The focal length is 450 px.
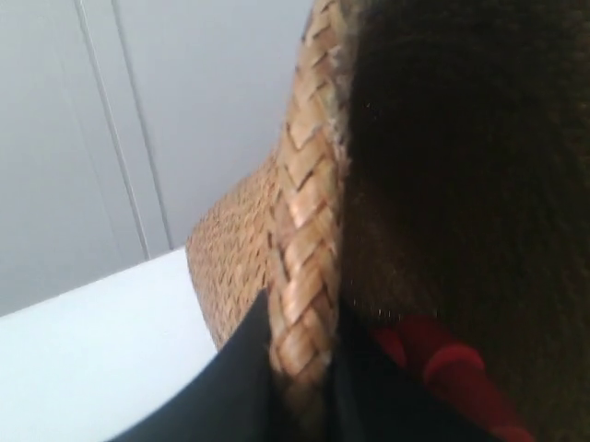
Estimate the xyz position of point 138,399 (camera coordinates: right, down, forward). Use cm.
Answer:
(-16.8, 21.6, 49.8)

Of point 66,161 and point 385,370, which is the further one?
point 66,161

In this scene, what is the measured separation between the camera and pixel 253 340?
0.290ft

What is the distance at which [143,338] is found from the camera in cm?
57.3

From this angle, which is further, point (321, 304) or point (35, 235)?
point (35, 235)

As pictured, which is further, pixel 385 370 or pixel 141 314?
pixel 141 314

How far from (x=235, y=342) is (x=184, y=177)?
63.9 centimetres

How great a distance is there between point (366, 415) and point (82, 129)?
0.62 m

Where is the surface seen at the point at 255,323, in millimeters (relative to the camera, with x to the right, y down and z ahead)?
(-7, 24, 90)

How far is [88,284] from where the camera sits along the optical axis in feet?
2.19

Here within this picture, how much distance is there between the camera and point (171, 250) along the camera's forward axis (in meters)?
0.73

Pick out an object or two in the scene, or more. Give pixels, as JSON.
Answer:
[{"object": "straw basket", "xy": [309, 212]}]

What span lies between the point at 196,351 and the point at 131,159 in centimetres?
28.2

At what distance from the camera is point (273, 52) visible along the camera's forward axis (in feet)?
2.23

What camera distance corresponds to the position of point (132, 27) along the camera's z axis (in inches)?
22.43

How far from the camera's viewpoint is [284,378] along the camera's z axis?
0.08 metres

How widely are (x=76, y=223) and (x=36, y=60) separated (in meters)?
0.23

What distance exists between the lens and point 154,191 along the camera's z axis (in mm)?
688
